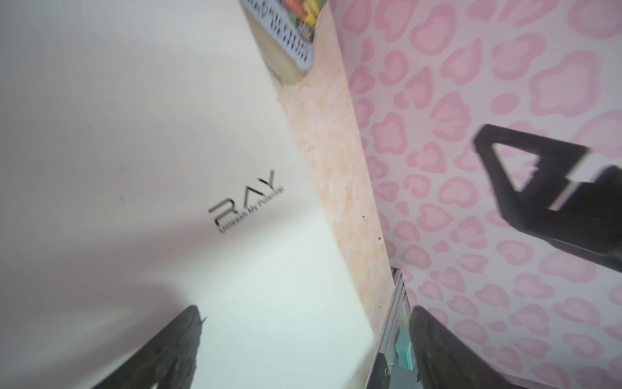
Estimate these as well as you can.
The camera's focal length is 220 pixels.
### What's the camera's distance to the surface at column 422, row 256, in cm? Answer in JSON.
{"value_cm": 57.1}

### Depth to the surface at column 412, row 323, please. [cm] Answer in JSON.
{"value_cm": 9.1}

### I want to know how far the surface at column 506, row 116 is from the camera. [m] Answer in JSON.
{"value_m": 0.387}

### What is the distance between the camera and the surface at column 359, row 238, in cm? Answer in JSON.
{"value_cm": 42.6}

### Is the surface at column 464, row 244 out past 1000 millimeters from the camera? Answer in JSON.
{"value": false}

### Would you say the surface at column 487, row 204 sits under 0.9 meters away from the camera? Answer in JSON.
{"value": true}

